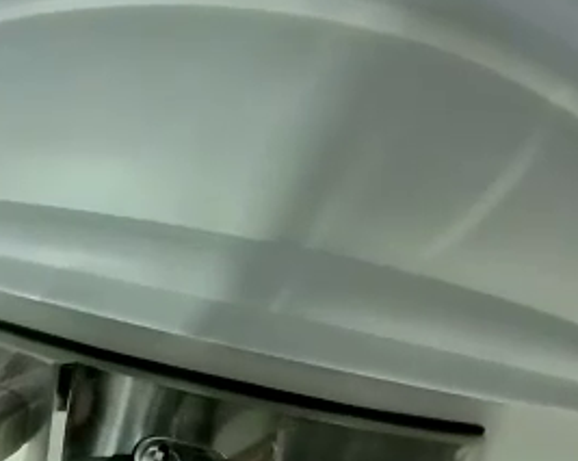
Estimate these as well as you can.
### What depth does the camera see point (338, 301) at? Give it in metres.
0.097 m from the camera.

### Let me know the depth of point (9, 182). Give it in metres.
Roughly 0.078 m.

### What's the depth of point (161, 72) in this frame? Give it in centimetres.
About 8.5 cm from the camera.

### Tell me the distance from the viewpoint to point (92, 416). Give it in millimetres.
It's about 95 mm away.

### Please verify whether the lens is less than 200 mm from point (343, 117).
yep

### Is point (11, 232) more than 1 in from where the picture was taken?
yep

